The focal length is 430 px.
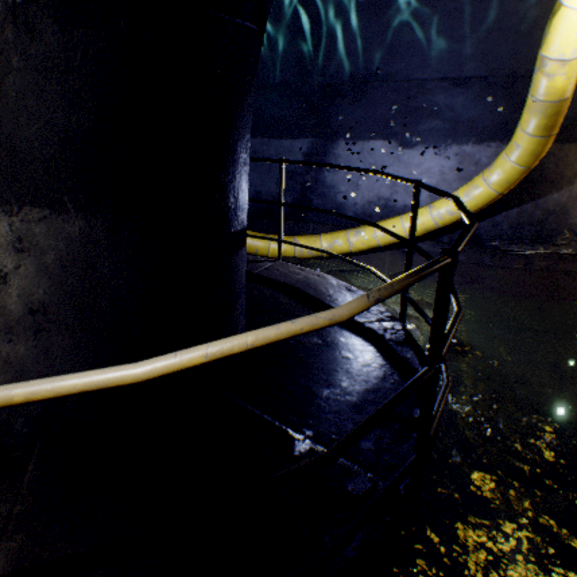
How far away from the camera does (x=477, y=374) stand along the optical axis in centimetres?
482

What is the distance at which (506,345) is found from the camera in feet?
18.6

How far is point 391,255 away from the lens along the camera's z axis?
24.7 ft

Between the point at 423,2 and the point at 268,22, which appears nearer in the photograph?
the point at 423,2

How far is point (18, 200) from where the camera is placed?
1887 millimetres

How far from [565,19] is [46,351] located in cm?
531

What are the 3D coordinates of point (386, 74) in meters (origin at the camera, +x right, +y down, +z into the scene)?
(1.54, -3.42, 6.70)

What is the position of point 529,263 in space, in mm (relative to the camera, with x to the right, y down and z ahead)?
(3629, -428, 6893)

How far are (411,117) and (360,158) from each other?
1.06 m

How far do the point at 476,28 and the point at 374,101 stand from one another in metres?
1.75

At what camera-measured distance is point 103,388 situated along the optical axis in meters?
0.92

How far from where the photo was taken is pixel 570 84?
469 centimetres

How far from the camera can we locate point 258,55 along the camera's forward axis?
2.59 m

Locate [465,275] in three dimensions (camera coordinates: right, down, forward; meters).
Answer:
(2.70, -0.24, 6.91)

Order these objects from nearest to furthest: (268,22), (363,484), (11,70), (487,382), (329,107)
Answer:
(11,70) < (363,484) < (487,382) < (268,22) < (329,107)

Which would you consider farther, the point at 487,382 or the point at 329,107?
the point at 329,107

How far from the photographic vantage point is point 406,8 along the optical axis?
231 inches

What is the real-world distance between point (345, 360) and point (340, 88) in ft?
18.0

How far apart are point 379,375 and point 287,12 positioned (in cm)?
594

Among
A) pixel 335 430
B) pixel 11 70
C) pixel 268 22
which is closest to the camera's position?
pixel 11 70

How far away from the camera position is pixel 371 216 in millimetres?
7786

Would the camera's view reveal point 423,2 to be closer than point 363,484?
No

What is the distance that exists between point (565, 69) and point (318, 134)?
12.9 ft
